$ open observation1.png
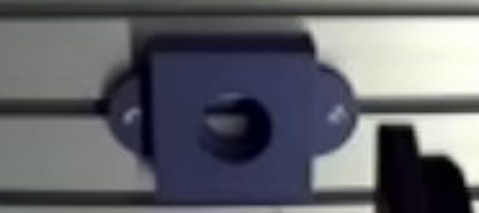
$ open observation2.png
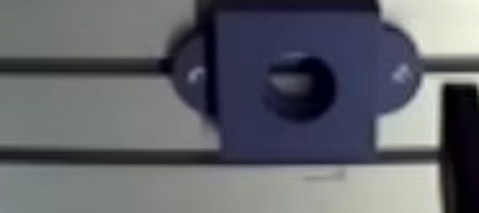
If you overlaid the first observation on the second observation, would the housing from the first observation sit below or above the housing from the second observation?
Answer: below
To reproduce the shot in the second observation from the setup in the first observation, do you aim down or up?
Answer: down
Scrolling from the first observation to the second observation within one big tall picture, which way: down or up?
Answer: down
